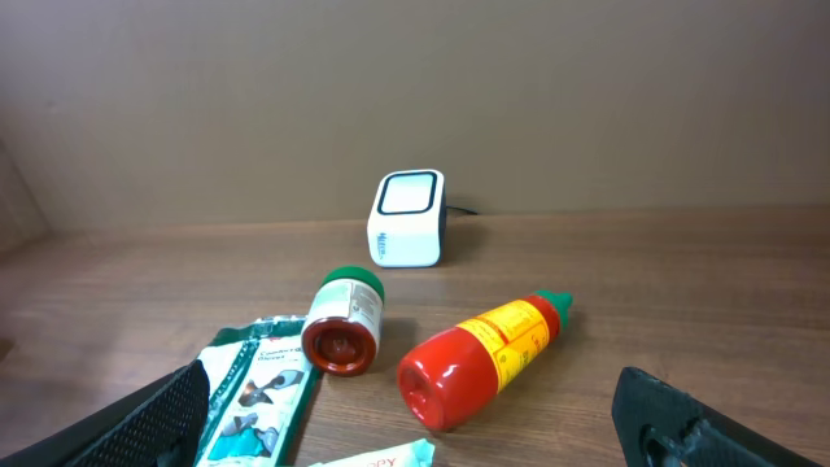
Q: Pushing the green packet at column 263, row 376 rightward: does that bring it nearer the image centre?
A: yes
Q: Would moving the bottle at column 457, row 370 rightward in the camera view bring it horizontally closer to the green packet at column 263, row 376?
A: no
